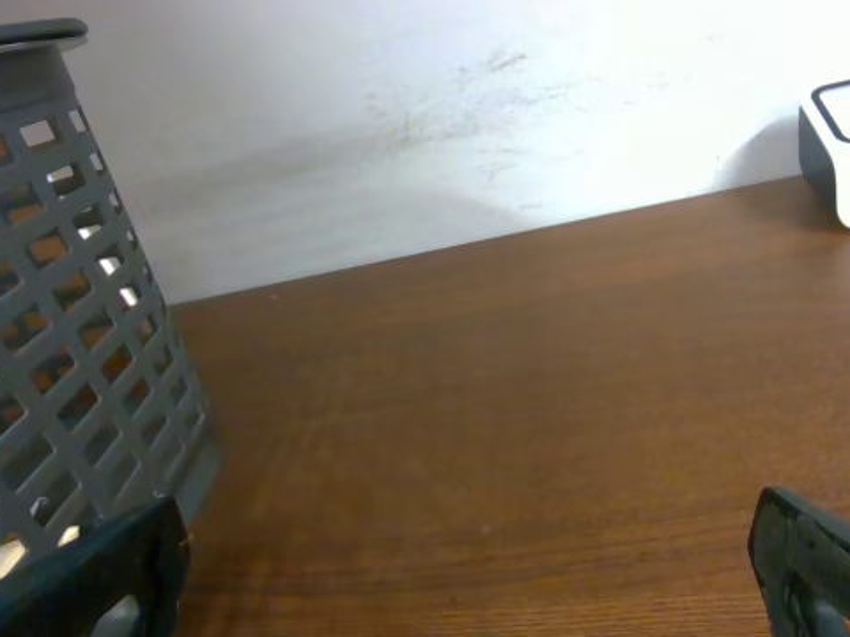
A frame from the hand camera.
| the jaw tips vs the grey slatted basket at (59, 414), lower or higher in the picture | lower |
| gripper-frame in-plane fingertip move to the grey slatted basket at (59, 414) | left 8 in; down 4 in |
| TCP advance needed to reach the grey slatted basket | 6 in |
